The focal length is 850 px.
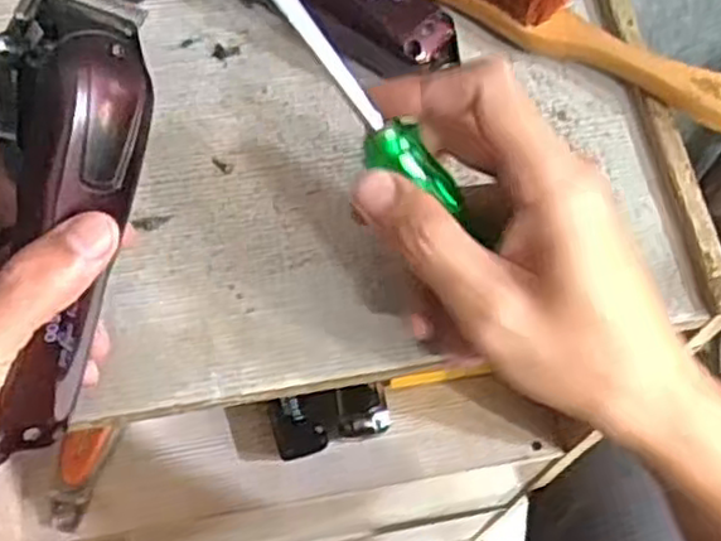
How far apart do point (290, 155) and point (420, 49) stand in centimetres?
7.6

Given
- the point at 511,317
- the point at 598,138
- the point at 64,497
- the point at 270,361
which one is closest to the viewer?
the point at 511,317

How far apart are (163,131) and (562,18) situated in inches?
7.70

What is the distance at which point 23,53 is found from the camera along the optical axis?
0.983 ft

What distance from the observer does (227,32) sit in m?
0.415

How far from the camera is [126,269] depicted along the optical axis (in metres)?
0.368

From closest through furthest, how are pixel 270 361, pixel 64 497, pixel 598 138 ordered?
pixel 270 361 < pixel 598 138 < pixel 64 497

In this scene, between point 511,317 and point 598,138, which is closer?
point 511,317

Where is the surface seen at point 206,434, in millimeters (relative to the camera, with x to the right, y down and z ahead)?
(-109, 116, 617)

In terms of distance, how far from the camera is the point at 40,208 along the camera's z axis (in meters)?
0.295

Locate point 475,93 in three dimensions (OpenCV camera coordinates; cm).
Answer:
(3.9, -6.0, 28.2)

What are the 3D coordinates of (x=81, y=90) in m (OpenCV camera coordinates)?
(-0.095, -0.061, 0.291)

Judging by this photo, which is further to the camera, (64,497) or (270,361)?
(64,497)

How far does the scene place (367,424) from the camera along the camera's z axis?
0.592 metres

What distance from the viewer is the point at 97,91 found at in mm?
294

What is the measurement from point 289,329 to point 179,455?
0.983 feet

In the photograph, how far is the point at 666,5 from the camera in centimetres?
68.4

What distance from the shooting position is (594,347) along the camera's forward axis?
0.281 m

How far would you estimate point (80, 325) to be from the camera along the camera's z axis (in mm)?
314

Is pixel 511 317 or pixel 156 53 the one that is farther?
pixel 156 53

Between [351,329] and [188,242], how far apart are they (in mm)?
81

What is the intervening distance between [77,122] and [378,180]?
0.105 m

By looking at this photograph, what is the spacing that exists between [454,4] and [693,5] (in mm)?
382
